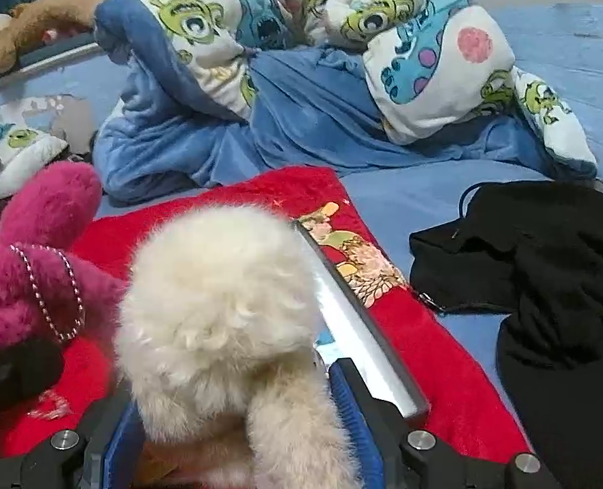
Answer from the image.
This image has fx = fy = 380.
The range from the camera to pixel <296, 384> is 0.09 meters.
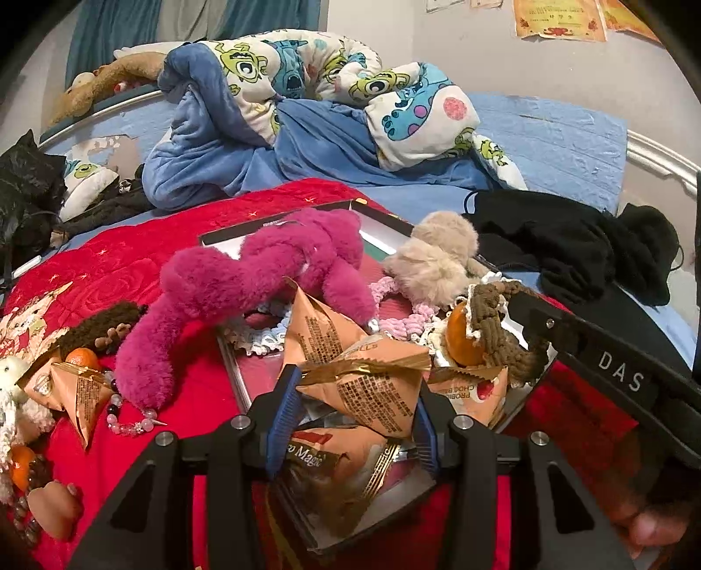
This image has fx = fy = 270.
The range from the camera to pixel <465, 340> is 0.14 meters.
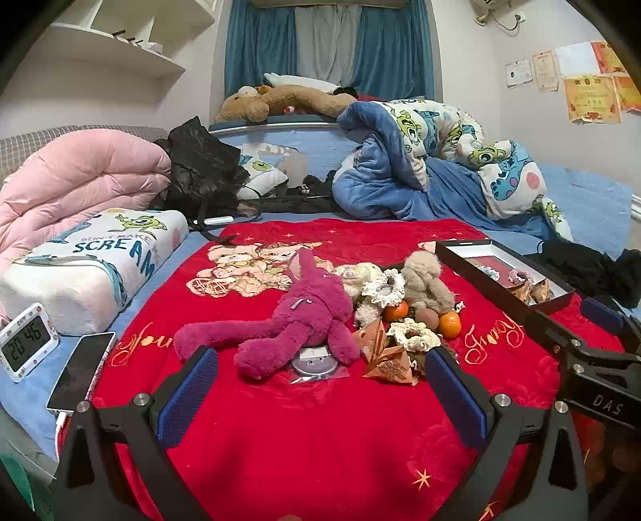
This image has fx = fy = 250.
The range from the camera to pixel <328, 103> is 1.10 meters.
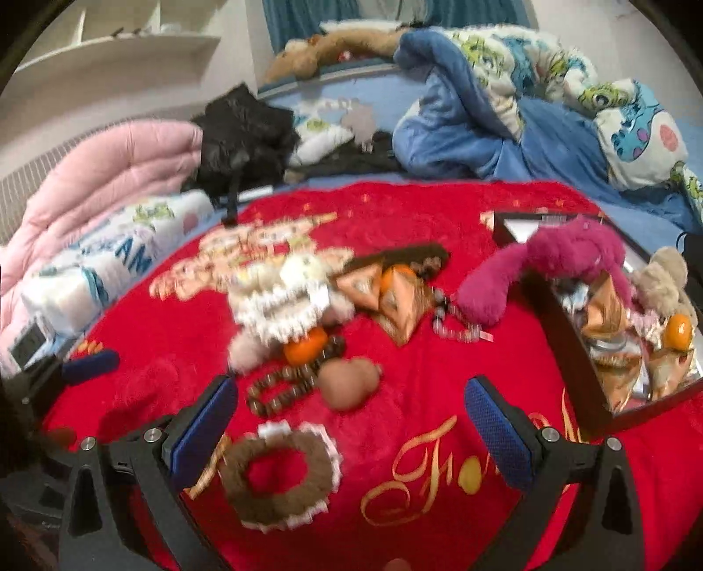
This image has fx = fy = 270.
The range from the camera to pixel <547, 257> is 0.16 meters.
